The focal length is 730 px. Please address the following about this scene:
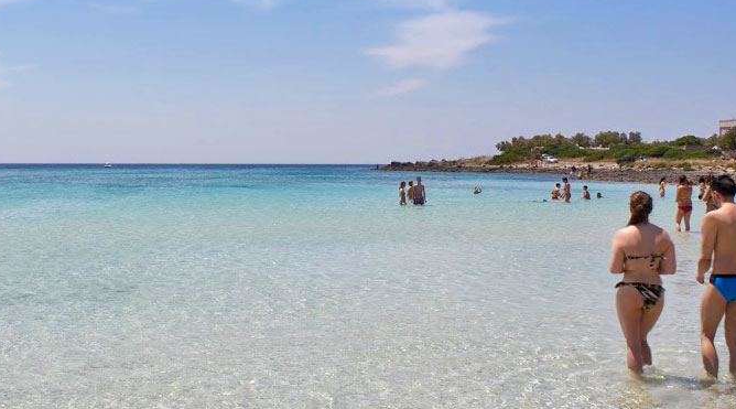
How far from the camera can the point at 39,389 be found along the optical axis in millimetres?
5955

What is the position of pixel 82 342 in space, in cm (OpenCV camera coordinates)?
(-298, 144, 754)

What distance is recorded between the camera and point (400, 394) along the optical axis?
600 cm

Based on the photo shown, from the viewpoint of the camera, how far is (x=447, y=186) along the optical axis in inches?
2404

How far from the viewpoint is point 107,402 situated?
18.5 ft

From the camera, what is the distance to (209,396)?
5.88 meters

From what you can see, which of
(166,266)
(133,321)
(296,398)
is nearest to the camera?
(296,398)

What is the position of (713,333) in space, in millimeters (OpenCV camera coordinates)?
(2929, 1093, 6304)

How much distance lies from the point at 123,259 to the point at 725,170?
70.4m

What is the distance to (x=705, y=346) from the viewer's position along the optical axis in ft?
20.7

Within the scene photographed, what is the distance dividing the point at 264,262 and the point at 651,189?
47.6m

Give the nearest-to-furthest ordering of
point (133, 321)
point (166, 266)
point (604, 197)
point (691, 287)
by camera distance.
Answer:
point (133, 321) < point (691, 287) < point (166, 266) < point (604, 197)

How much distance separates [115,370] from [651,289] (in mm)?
4721

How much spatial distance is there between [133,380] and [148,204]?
28.2m

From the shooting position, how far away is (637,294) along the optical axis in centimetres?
615

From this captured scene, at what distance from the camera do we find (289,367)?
22.1 ft

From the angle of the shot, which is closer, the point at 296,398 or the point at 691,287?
the point at 296,398

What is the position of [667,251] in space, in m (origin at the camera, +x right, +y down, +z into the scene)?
(2.45, 0.39, 6.08)

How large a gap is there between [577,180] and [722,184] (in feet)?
237

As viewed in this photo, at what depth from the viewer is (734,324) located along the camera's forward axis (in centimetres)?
624

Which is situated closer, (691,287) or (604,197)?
(691,287)

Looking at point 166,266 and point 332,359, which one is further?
point 166,266

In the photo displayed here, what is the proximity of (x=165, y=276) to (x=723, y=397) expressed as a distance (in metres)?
8.63
